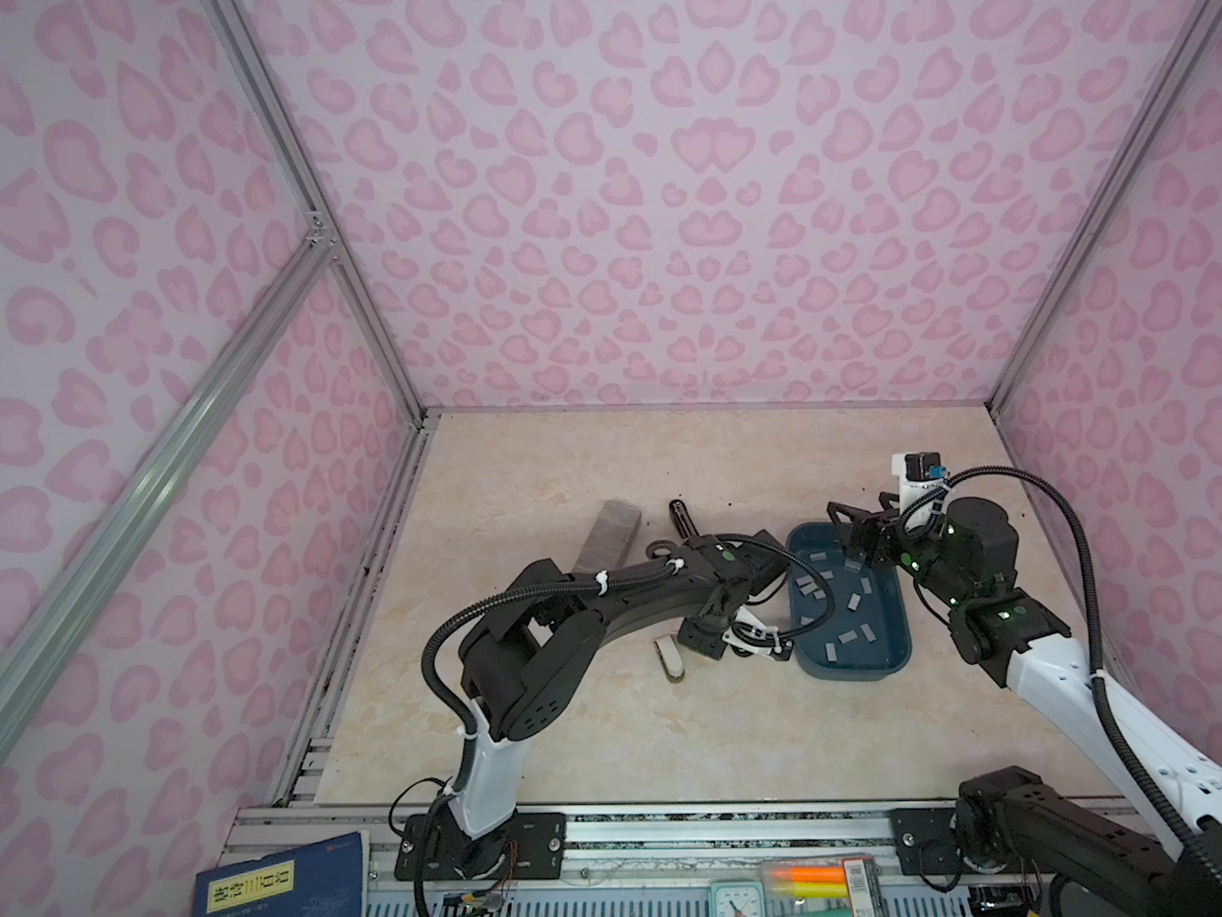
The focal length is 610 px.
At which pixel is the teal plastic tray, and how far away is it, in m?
(864, 634), 0.922 m
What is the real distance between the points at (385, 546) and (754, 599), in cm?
63.8
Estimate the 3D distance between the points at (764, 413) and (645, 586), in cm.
72.1
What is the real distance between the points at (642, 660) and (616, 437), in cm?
44.6
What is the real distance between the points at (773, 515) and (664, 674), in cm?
34.0
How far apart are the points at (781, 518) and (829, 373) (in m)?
0.338
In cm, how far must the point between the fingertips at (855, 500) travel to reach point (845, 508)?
6.7
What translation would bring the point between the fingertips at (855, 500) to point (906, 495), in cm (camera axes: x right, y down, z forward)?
3.0, -1.2, -10.2
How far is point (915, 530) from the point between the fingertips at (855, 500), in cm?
11.5
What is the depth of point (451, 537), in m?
1.050
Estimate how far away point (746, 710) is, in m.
0.859
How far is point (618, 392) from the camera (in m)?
1.245
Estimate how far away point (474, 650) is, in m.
0.522
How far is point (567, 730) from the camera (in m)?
0.842
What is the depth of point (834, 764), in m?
0.812
